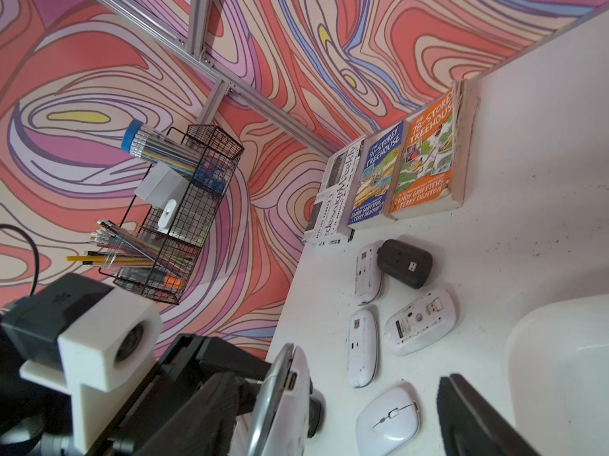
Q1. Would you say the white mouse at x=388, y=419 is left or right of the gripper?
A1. Right

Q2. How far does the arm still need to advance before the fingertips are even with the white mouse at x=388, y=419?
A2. 143 millimetres

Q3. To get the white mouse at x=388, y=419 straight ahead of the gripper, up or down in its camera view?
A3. Down

